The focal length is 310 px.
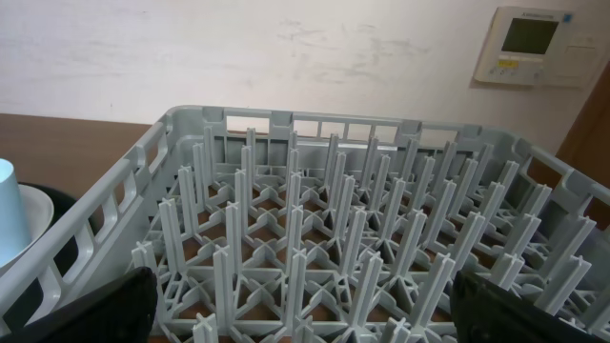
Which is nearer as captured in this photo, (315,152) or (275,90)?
(315,152)

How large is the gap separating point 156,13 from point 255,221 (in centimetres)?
40.3

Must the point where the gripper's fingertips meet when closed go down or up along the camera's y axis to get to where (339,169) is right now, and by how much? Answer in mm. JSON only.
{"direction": "up", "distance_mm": 36}

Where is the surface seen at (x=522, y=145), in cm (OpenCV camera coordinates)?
(30.6, -3.5, 42.6)

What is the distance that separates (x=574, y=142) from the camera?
24.90 inches

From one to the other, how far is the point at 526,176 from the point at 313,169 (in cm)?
28.9

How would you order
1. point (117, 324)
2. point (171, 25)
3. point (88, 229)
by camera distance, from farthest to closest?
point (171, 25) → point (88, 229) → point (117, 324)

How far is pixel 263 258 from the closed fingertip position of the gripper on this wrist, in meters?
0.229

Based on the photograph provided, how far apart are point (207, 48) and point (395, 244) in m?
0.449

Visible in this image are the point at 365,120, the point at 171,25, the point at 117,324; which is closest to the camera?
the point at 117,324

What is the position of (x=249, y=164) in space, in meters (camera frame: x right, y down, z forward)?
(-0.063, -0.007, 0.368)

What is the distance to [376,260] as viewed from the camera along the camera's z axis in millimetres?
229

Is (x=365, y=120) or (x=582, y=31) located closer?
(x=365, y=120)

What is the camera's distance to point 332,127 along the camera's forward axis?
1.982 feet

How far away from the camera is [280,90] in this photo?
58.1 cm

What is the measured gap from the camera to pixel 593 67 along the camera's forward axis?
0.569 metres

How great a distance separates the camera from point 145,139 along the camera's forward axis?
1.070 ft

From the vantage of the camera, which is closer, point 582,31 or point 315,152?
point 315,152

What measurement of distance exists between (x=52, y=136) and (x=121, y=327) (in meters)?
0.599

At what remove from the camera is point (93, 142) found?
524mm

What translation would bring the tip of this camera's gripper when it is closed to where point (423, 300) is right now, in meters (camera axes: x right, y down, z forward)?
(0.099, 0.071, 0.155)

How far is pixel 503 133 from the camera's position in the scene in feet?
1.467

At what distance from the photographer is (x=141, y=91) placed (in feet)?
1.896

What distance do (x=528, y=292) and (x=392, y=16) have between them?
0.446 meters

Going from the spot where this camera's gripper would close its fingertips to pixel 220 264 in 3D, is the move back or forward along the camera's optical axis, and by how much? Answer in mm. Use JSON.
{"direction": "forward", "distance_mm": 129}

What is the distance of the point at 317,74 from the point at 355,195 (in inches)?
10.32

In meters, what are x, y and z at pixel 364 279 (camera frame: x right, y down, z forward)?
(0.047, 0.083, 0.234)
